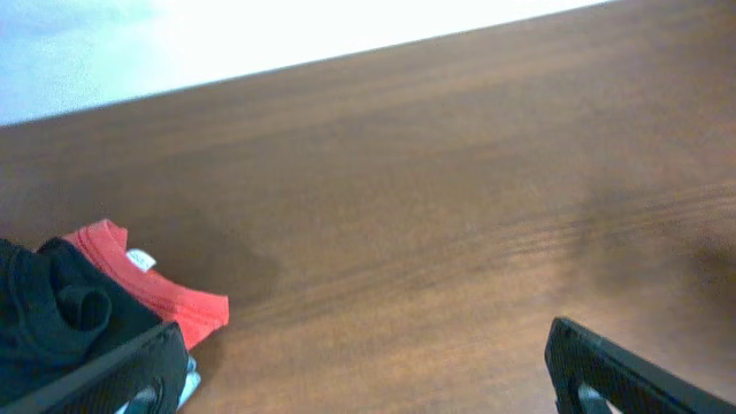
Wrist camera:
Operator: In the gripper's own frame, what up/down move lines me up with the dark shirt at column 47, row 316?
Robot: You'd move 10.6 cm down.
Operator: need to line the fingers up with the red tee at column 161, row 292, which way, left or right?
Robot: For the red tee at column 161, row 292, it's left.
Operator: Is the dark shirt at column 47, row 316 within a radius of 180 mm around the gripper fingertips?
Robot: No
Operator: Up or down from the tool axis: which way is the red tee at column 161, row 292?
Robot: Shift down.
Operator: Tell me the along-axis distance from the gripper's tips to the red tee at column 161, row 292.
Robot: Something like 17.9 cm.
